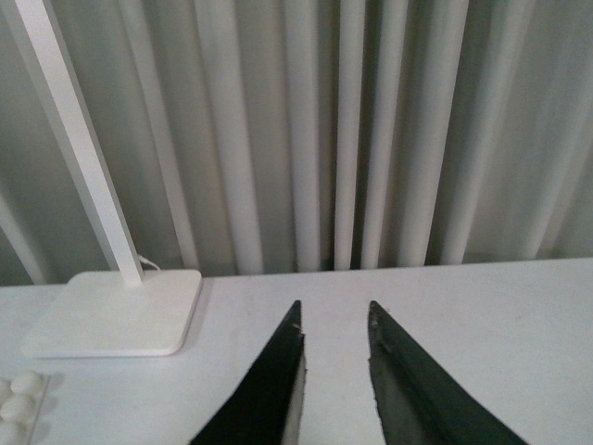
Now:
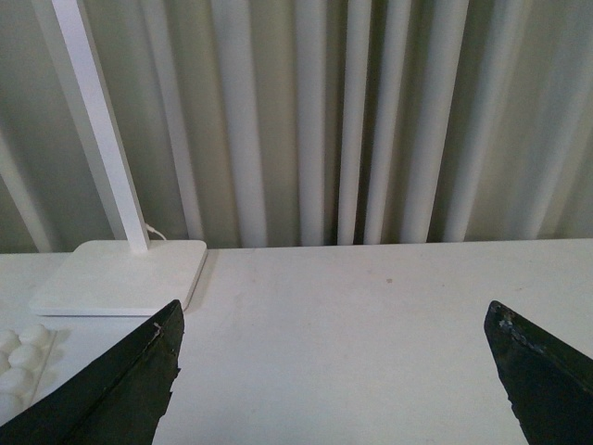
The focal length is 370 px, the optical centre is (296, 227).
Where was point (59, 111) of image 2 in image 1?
[46, 142]
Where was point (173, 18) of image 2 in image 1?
[159, 47]
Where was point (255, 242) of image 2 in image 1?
[251, 268]
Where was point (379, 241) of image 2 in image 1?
[376, 264]
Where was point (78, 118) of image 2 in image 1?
[65, 149]
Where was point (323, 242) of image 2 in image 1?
[320, 266]
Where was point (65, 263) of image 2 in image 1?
[58, 299]
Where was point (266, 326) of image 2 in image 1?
hidden
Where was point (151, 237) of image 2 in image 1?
[144, 268]
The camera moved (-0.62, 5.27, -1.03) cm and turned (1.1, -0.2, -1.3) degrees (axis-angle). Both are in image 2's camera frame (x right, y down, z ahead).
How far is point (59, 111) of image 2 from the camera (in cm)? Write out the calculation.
In image 1: (46, 142)
Lens distortion: small
Without the rotation = (46, 142) rotated by (-1.1, 0.2, 1.3) degrees = (51, 144)
Parallax in y = 144 - 111 = 33 px
Pixels from centre = 144 - 227 = -83 px
Depth = (focal length * move down - pixels from centre * move ahead) / parallax = (370 * 5.27 - (-83) * (-1.03)) / 33 = (1949.9 - 85.49) / 33 = 1864.41 / 33 = 56.5 cm
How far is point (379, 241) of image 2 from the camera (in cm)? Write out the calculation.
In image 1: (376, 264)
Lens distortion: small
Without the rotation = (376, 264) rotated by (-1.1, 0.2, 1.3) degrees = (377, 273)
Parallax in y = 273 - 241 = 32 px
Pixels from centre = 273 - 227 = 46 px
Depth = (focal length * move down - pixels from centre * move ahead) / parallax = (370 * 5.27 - 46 * (-1.03)) / 32 = (1949.9 - (-47.38)) / 32 = 1997.28 / 32 = 62.4 cm
